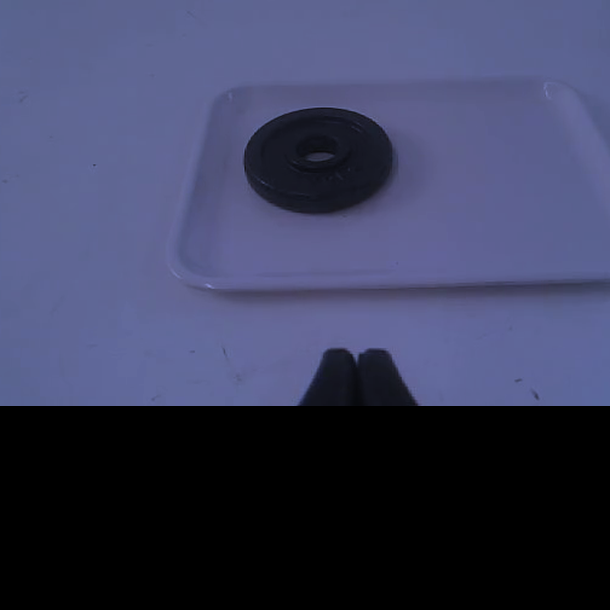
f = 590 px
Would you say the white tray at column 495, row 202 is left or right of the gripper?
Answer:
In this image, the white tray at column 495, row 202 sits on the gripper's right.
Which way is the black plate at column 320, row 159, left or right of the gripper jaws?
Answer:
Measured against the claw, the black plate at column 320, row 159 lies left.
